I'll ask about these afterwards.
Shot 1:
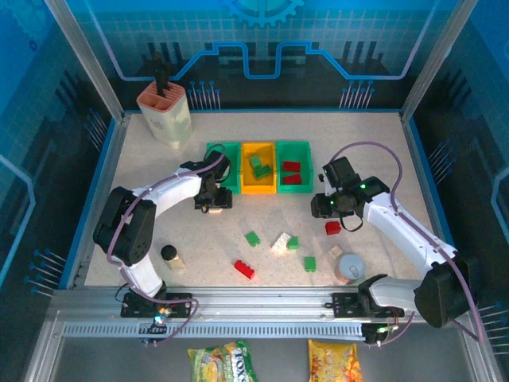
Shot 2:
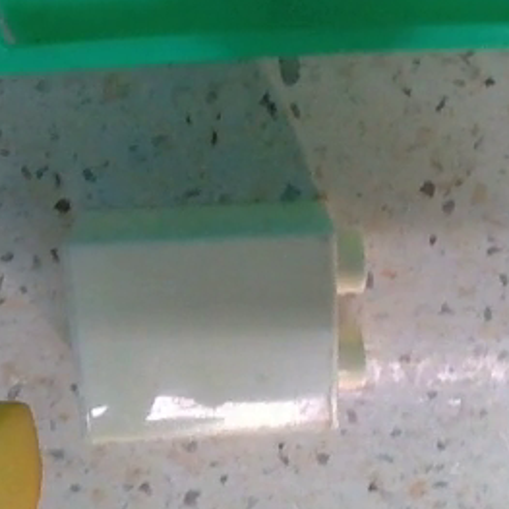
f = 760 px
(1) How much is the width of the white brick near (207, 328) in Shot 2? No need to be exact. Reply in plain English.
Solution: For the white brick near (207, 328) in Shot 2, the width is 5 centimeters.
